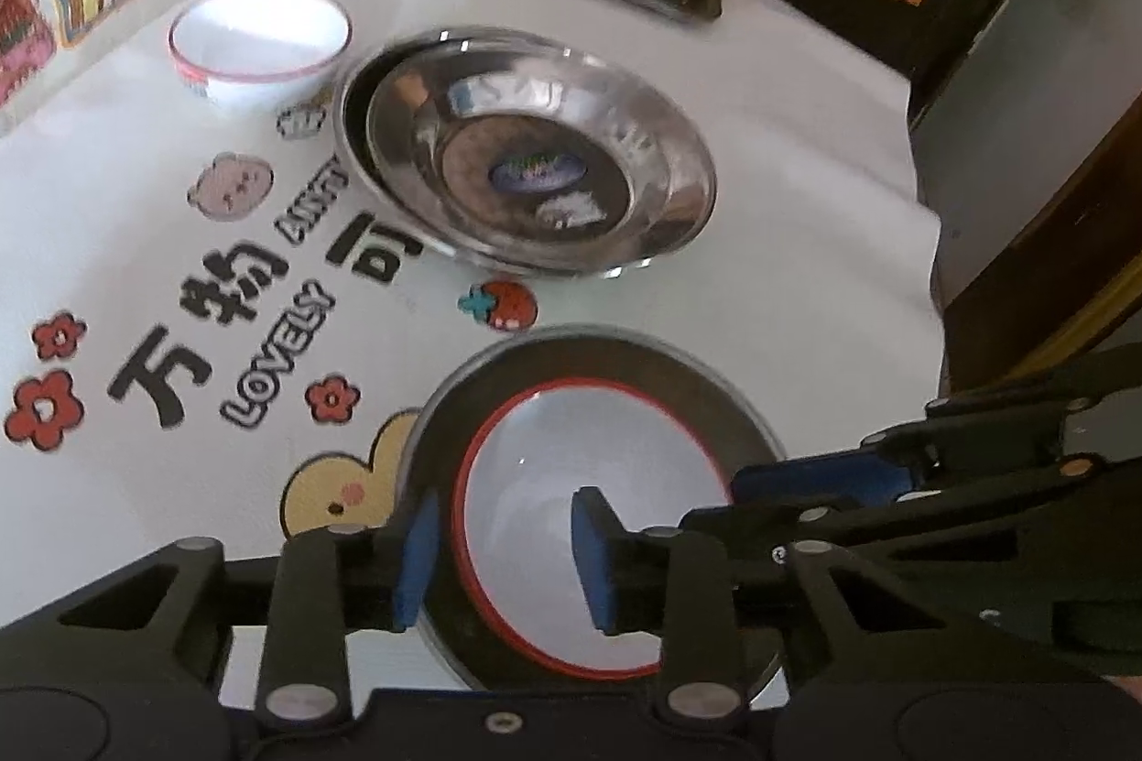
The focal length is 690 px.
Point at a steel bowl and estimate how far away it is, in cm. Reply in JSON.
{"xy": [529, 157], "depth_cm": 31.5}
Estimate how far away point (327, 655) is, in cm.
6.7
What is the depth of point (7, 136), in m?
0.26
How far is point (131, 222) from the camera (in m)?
0.25
